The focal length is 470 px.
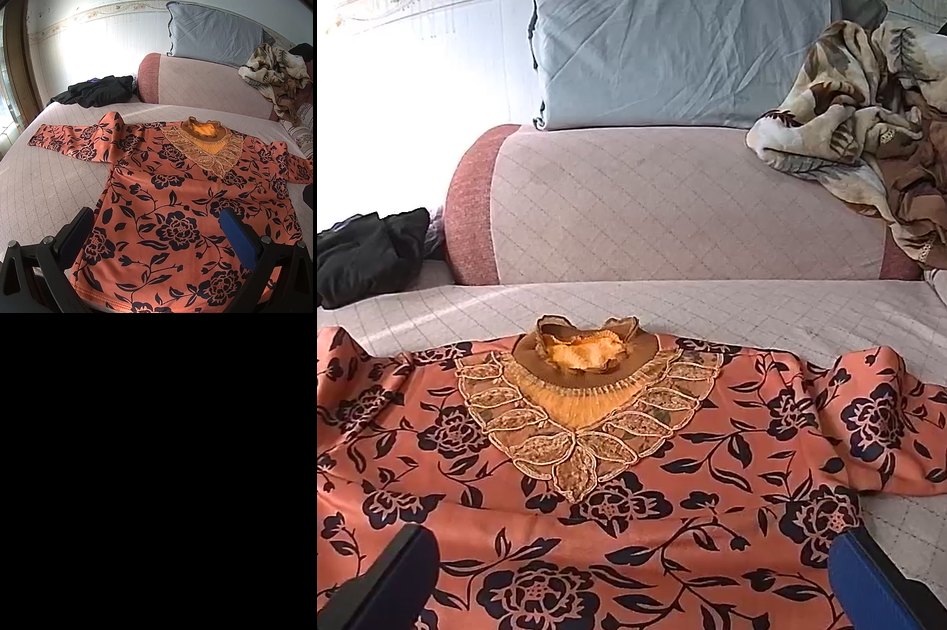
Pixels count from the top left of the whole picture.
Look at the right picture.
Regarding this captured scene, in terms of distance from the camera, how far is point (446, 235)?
729 millimetres

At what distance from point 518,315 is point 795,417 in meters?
0.369

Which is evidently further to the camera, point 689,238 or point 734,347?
point 689,238

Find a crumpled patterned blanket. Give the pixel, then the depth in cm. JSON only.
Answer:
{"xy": [889, 111], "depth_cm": 64.9}

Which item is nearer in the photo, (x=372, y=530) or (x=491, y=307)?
(x=372, y=530)

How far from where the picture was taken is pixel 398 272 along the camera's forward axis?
65.4cm

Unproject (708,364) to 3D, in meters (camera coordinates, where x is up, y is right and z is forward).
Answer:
(-0.050, 0.079, 0.482)

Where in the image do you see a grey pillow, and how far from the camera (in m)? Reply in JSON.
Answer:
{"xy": [683, 43], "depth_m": 0.716}

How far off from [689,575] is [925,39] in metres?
0.808

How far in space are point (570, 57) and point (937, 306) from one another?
0.713 m

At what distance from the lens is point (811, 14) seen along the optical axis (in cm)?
69.1

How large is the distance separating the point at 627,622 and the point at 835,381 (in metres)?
0.309

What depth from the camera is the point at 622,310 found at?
1.962ft

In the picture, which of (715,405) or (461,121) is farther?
(461,121)

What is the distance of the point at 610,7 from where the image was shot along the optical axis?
0.696m

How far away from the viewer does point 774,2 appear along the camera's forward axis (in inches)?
27.05

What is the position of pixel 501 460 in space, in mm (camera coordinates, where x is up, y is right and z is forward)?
(-120, -111, 371)

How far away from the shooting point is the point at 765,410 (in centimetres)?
42.5

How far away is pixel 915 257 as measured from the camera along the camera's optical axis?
670 millimetres
